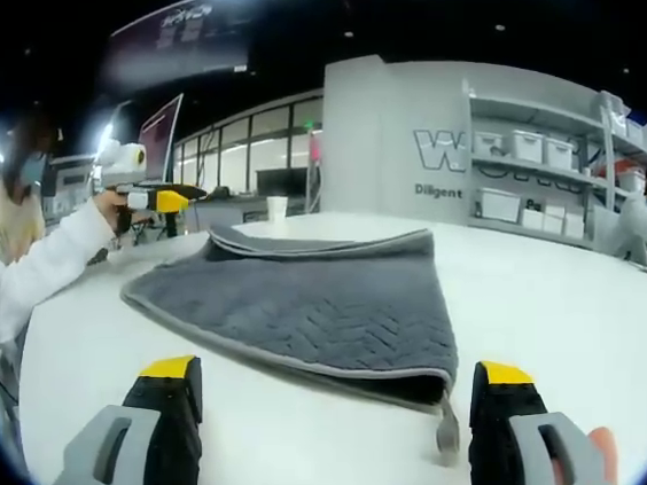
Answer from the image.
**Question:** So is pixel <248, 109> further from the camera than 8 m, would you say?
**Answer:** No.

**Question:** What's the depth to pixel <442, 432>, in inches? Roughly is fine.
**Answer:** Pixel <442, 432> sits about 3 in away.

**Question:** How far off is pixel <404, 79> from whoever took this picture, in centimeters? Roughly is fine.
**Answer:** Approximately 229 cm.

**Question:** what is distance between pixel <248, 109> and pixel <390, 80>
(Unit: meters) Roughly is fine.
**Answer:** roughly 2.78 m

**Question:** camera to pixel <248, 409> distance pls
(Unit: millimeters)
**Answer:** It's roughly 108 mm from the lens.

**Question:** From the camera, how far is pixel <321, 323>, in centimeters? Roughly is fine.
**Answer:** Its depth is about 18 cm.

